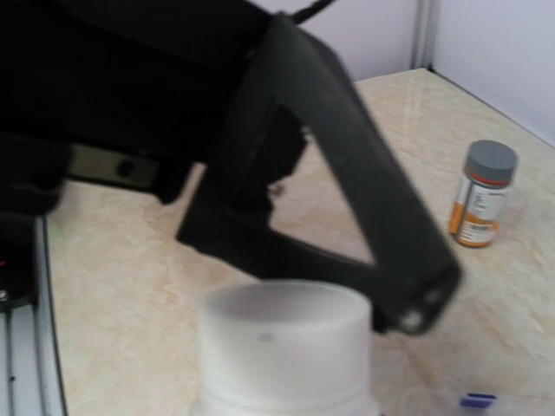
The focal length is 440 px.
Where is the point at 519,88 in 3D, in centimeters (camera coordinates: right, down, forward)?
(40.8, -19.9, 66.5)

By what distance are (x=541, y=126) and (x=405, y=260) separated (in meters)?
0.72

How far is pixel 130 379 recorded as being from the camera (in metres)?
0.36

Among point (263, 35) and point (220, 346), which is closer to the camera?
point (220, 346)

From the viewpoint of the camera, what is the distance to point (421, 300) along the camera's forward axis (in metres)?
0.07

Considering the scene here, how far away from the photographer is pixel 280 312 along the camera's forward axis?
0.06 metres

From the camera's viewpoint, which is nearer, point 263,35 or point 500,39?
point 263,35

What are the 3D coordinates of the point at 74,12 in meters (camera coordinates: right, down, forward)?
(-0.040, -0.040, 0.081)

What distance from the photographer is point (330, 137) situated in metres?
0.09

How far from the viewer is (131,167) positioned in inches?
4.81

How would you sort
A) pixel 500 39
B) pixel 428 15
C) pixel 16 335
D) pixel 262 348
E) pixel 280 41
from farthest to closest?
pixel 428 15 > pixel 500 39 > pixel 16 335 > pixel 280 41 > pixel 262 348

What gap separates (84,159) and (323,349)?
0.08 m

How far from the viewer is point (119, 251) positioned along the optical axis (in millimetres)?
474

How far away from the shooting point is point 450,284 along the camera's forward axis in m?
0.07

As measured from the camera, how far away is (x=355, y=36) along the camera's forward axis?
775mm

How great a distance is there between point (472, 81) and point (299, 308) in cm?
82.9

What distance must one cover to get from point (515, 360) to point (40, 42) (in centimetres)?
41.4

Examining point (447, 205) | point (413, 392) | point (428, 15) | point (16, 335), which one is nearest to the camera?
point (413, 392)

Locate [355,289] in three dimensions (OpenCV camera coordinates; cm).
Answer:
(1.6, 1.5, 8.2)

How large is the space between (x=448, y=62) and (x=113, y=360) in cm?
77.6

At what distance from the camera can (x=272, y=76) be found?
10.7 cm

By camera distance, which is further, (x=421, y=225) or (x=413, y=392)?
(x=413, y=392)
